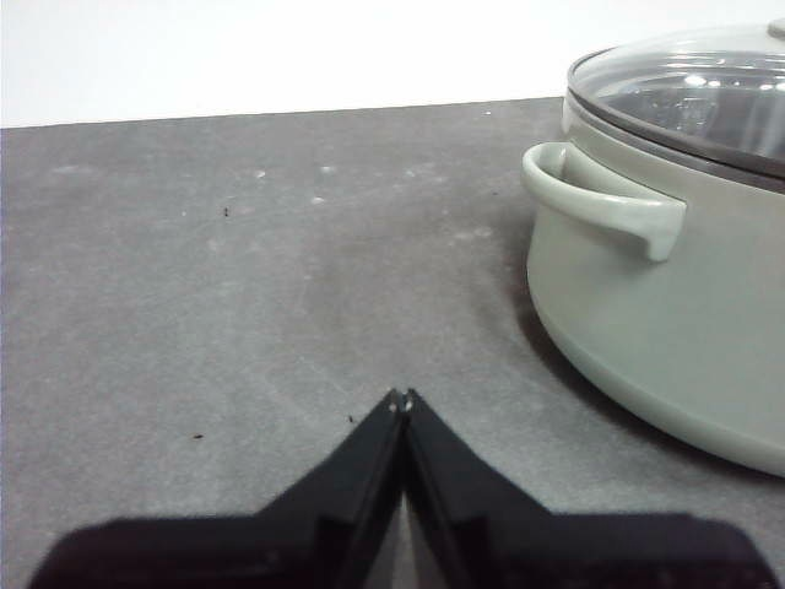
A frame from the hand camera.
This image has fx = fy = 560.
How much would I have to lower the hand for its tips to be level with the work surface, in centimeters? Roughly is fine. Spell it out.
Eleven centimetres

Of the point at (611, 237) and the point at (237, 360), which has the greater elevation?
The point at (611, 237)

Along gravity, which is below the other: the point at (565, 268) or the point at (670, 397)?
The point at (670, 397)

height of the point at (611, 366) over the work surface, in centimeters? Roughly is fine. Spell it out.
Four centimetres

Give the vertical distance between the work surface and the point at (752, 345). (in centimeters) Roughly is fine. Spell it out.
Eight centimetres

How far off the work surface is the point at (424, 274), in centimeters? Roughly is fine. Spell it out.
Zero centimetres

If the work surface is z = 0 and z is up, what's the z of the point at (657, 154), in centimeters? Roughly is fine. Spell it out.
Thirteen centimetres

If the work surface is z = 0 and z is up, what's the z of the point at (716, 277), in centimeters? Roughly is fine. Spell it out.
Ten centimetres

